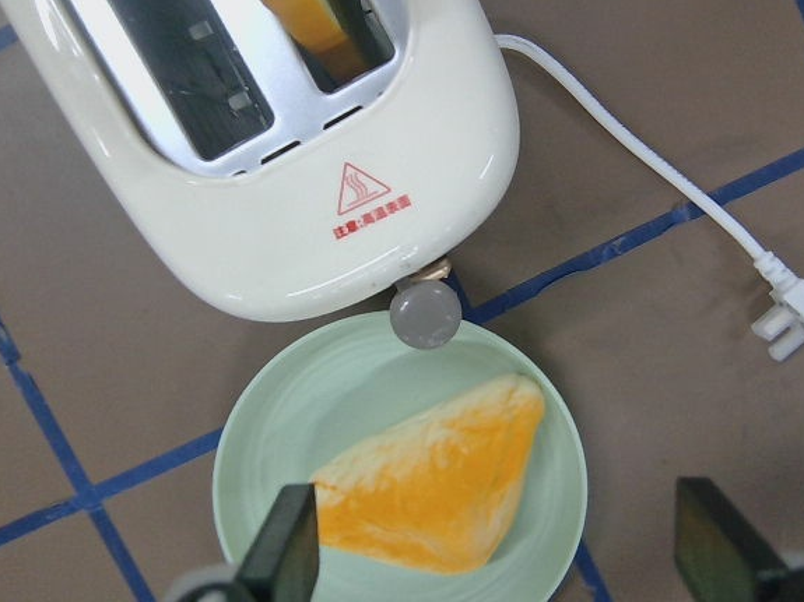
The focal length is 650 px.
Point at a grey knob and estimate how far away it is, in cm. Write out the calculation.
Position in the image: (424, 313)
Opposite edges: (390, 318), (460, 311)
Span in the image = √((460 − 390)² + (318 − 311)²) = 70 px
Physical span ≈ 2.4 cm
Depth = focal length × physical span / span in the image = 650 × 2.4 / 70 = 22.3 cm
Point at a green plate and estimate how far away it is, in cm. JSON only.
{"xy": [262, 421], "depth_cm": 35.1}
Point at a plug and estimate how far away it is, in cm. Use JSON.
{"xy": [794, 324], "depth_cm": 35.1}
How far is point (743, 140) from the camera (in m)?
0.35
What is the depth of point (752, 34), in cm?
34.5
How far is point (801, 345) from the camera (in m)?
0.36
